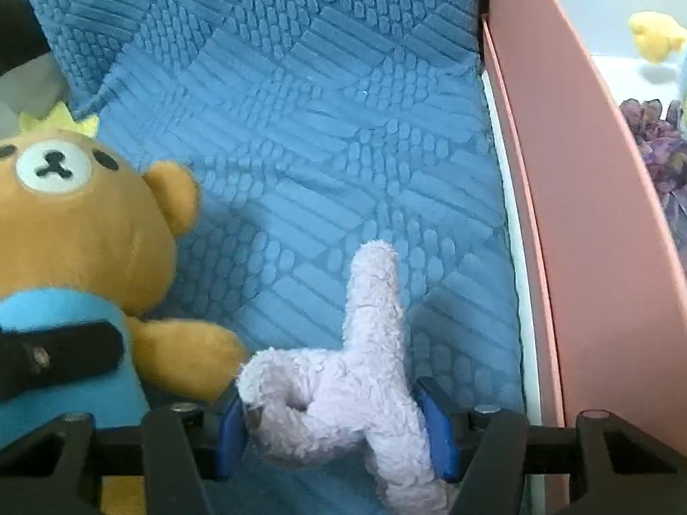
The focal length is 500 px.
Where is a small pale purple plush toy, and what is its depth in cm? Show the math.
Pixel: (357, 357)
Edges: (254, 417), (407, 383)
Size in the image = sqrt((407 - 254)^2 + (417 - 383)^2) = 157 px
Physical size: about 4.1 cm
Distance = focal length * physical size / size in the image = 500 * 4.1 / 157 = 13.1 cm
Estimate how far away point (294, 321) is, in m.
0.246
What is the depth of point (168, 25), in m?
0.313
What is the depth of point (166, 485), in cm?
7.0
